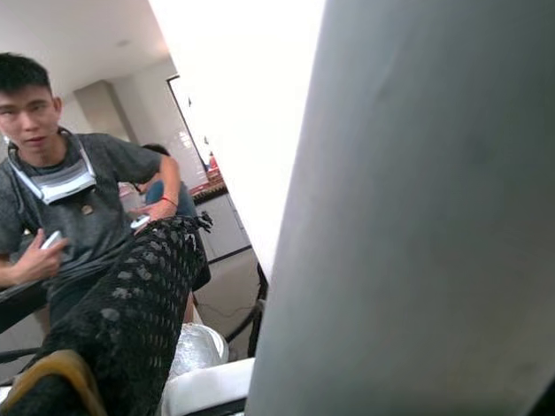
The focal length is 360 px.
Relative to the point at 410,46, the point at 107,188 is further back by 113.9 cm.
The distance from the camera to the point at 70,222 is 111.2 cm.
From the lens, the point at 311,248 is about 6.2 cm away.
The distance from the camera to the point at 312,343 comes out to 6.1 cm.
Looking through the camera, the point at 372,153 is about 5.4 cm away.
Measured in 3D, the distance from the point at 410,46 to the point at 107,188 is 128.3 cm.
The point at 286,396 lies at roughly 6.5 cm from the camera.
